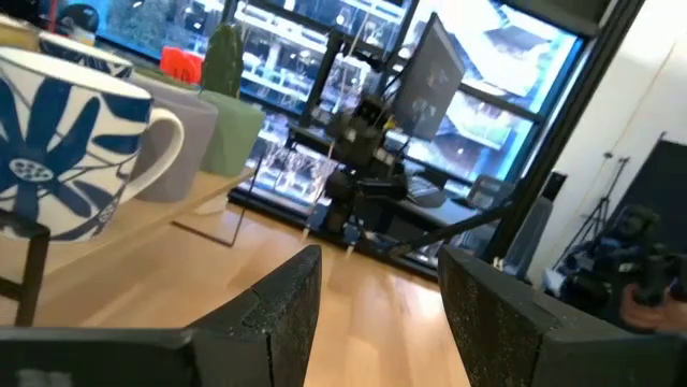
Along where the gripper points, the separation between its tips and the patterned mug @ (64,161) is 4 inches.
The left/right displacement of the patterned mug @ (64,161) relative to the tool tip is 7 inches left.
